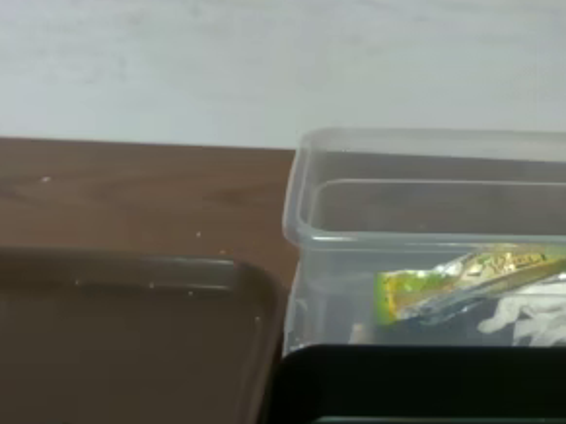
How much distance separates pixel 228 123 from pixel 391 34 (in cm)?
17.7

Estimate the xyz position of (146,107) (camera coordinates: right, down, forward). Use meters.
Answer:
(-0.126, -0.098, 0.633)

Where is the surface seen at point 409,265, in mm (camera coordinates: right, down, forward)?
(58, 24, 284)

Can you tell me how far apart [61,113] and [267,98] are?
201mm

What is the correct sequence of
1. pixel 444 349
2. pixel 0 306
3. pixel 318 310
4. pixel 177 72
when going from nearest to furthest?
pixel 444 349 < pixel 318 310 < pixel 0 306 < pixel 177 72

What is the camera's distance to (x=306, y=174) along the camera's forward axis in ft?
1.12

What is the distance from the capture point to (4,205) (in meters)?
0.54

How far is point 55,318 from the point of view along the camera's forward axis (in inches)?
15.90

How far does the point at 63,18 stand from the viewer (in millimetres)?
606

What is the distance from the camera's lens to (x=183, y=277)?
429mm

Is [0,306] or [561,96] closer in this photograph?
[0,306]

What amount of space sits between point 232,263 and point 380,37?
264mm

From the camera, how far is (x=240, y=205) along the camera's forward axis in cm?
53.1

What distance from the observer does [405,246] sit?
27.6 cm

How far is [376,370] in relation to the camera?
30.5 cm

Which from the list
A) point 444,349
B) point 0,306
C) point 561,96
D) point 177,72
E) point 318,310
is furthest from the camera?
point 177,72

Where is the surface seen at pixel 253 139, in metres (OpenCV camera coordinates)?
(-0.025, -0.070, 0.630)

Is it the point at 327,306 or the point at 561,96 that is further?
the point at 561,96

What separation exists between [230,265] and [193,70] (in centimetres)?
25.2

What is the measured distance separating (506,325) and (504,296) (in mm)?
20

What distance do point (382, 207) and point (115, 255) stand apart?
0.18 metres

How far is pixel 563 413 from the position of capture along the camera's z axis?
302 mm

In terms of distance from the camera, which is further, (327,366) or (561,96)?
(561,96)
